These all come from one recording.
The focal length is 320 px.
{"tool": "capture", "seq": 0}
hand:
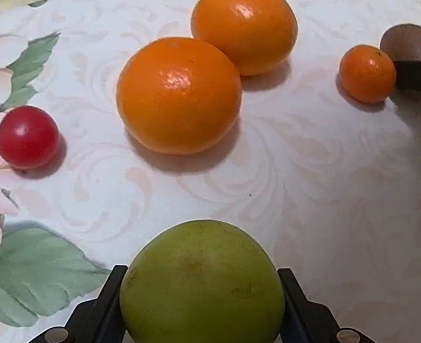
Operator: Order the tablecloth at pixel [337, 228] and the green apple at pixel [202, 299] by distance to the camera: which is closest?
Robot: the green apple
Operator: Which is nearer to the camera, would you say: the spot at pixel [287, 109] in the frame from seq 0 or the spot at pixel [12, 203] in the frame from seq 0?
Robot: The spot at pixel [12, 203] in the frame from seq 0 is closer.
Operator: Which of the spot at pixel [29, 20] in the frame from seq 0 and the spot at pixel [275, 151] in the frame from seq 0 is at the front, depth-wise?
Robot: The spot at pixel [275, 151] in the frame from seq 0.
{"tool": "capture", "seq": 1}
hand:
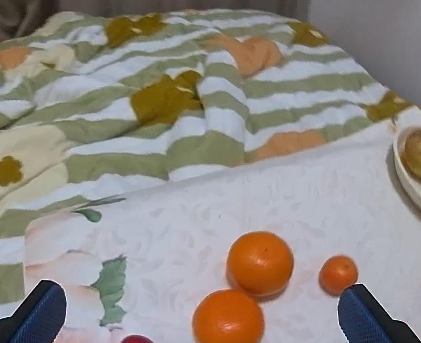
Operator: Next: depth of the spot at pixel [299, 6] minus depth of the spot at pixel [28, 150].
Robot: Roughly 745 millimeters farther from the camera.
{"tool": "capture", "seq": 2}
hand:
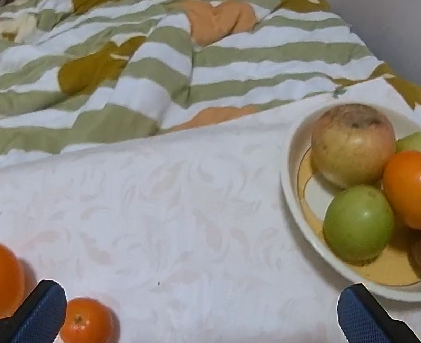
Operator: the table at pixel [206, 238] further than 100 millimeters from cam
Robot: Yes
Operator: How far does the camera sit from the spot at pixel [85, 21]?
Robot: 782 millimeters.
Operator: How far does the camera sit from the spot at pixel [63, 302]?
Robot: About 99 millimeters from the camera.
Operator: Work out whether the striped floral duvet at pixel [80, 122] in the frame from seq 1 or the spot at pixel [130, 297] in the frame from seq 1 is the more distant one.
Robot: Farther: the striped floral duvet at pixel [80, 122] in the frame from seq 1
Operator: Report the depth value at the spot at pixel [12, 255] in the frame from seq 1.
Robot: It's roughly 471 millimeters from the lens.
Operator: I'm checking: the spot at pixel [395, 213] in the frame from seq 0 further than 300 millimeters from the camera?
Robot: No
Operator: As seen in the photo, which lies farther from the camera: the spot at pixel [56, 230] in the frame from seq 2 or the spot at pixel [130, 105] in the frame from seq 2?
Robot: The more distant is the spot at pixel [130, 105] in the frame from seq 2.
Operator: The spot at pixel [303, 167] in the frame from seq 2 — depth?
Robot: The depth is 273 millimeters.
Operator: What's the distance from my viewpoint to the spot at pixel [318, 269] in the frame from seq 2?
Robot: The camera is 225 millimeters from the spot at pixel [318, 269] in the frame from seq 2.
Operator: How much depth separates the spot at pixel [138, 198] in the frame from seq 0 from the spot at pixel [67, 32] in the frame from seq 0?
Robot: Approximately 51 millimeters.
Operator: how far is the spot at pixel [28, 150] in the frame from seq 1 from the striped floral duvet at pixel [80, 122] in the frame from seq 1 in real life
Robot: Close to 132 millimeters.
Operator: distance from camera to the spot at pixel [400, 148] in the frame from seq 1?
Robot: 411 millimeters.
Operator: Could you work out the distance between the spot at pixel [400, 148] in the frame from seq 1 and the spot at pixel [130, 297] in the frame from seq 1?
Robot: I get 403 millimeters.
